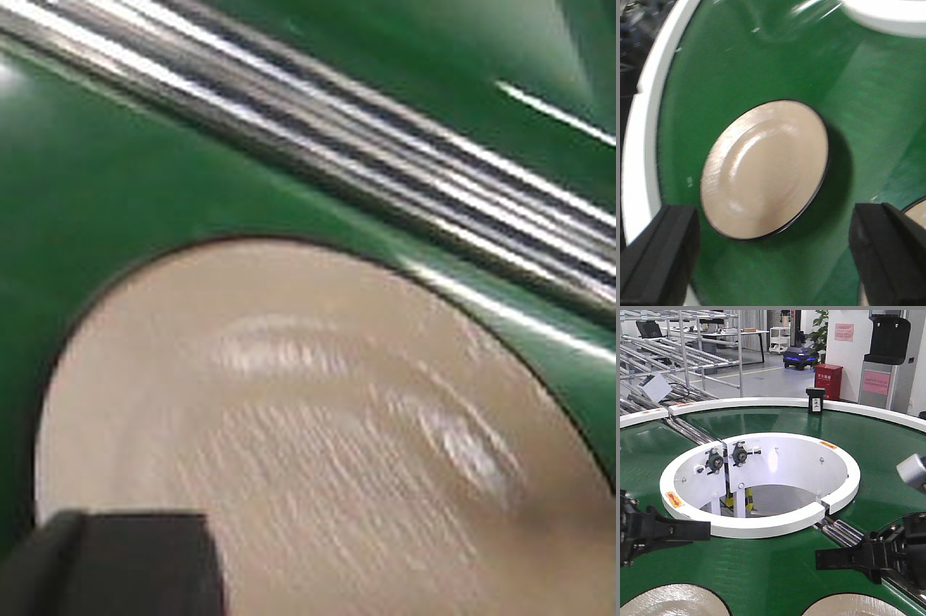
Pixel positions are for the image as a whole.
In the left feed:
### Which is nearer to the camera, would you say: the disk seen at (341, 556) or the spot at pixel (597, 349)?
The disk seen at (341, 556)

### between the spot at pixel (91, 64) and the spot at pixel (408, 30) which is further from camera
The spot at pixel (408, 30)

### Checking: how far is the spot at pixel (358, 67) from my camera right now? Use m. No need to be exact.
0.67 m

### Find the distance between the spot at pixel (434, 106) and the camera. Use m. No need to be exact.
0.69 m

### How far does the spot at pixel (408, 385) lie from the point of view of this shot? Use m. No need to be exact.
0.53 m

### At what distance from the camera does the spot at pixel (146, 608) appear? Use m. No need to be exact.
0.10 m

